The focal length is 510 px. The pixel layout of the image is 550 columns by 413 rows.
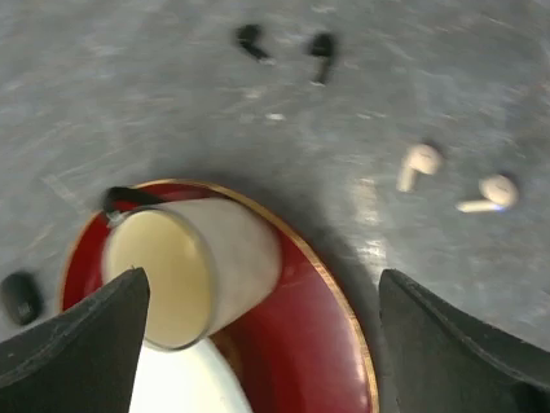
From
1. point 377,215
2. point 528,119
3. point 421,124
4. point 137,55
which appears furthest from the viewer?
point 137,55

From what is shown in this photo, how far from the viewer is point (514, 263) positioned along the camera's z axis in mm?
289

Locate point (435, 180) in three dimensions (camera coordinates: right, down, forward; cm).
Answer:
(9.6, -1.6, 30.5)

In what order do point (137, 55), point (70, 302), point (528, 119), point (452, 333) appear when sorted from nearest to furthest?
point (452, 333) → point (528, 119) → point (137, 55) → point (70, 302)

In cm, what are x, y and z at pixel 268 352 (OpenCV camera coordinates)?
(-0.5, 10.9, 37.5)

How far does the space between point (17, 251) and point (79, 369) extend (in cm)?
48.0

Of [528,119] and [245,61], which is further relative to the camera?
[245,61]

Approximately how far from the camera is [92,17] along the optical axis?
16.66 inches

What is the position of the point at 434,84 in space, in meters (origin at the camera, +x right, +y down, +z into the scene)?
(0.093, -0.071, 0.298)

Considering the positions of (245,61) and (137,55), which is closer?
(245,61)

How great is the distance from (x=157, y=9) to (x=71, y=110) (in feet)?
0.42

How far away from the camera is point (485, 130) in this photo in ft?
0.94

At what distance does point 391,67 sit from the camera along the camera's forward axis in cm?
30.9

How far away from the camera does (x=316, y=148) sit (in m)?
0.34

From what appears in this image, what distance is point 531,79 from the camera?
0.27m

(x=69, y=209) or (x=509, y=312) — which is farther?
(x=69, y=209)

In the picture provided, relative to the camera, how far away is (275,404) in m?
0.38

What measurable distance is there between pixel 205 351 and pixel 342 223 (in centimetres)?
13.0

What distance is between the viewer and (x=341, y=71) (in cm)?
32.4

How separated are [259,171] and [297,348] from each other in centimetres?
13.0

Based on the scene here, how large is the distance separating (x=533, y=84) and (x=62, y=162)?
1.273 feet

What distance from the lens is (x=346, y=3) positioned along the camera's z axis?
31.7 cm

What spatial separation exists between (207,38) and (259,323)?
0.700ft
